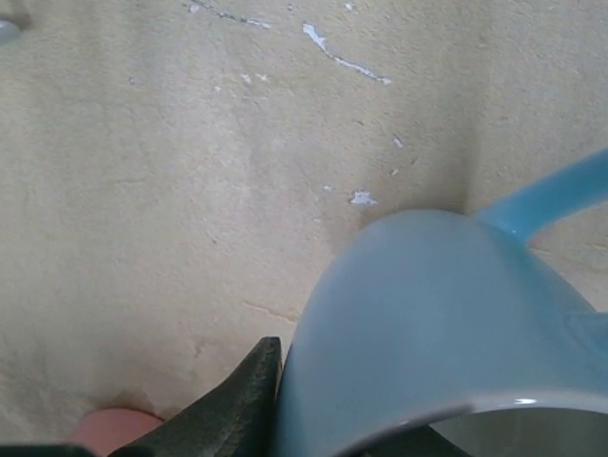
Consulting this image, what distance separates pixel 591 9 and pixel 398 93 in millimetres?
58

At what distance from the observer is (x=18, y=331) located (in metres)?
0.243

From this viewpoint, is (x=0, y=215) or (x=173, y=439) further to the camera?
(x=0, y=215)

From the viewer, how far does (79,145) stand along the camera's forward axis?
0.197 meters

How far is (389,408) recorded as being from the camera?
0.087m

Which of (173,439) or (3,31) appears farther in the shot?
(3,31)

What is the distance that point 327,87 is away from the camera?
17.2 centimetres

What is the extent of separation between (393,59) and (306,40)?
0.088 ft

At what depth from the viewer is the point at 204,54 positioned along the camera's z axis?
174mm

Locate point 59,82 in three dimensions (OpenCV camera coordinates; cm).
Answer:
(-8.0, -4.8, 18.7)

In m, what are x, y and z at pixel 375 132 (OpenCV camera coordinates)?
(0.023, -0.030, 0.176)

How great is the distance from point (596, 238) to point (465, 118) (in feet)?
0.204

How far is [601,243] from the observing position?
0.588 ft

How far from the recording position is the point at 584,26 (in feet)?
0.498

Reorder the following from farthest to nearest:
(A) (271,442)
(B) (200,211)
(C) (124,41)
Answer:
(B) (200,211), (C) (124,41), (A) (271,442)

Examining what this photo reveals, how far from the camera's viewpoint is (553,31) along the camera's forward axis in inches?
6.05

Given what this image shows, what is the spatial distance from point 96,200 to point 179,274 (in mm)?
41

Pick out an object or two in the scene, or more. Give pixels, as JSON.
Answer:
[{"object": "light blue cup", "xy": [473, 324]}]
